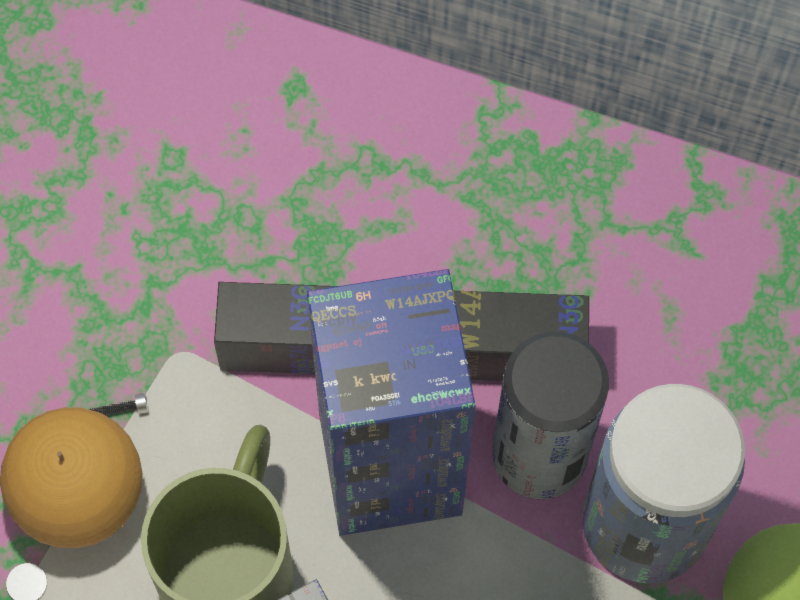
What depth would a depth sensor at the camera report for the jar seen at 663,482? approx. 41.0 inches
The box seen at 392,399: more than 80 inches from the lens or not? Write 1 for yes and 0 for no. 0
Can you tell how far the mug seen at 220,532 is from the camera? approx. 46.4 inches
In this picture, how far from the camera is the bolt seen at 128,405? approx. 47.2 inches
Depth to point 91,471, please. approx. 44.2 inches
